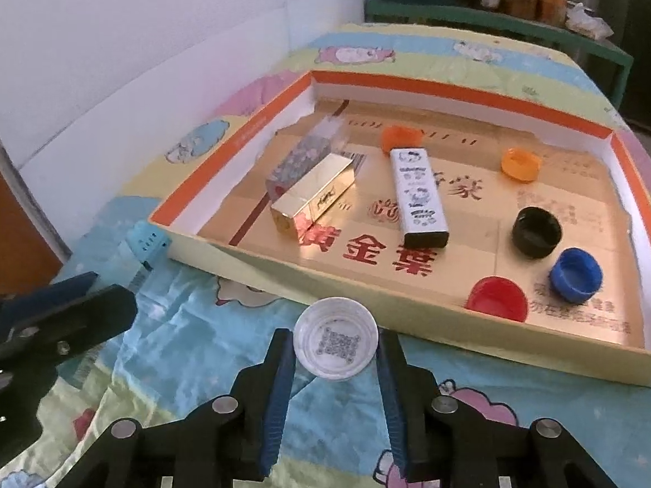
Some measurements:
Moving the white bottle cap near <336, 332> toward the blue cap near <574, 274>: is that a move to the left or to the right in this view? Format: JSON
Answer: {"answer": "right"}
Does the white bottle cap near <336, 332> exceed the width that fits between gripper fingers opened to 6 cm? Format: JSON
Answer: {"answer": false}
Imagine someone sliding the red cap near <494, 294> over to the white bottle cap near <336, 332>. Right or left, in the image? Format: JSON
Answer: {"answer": "left"}
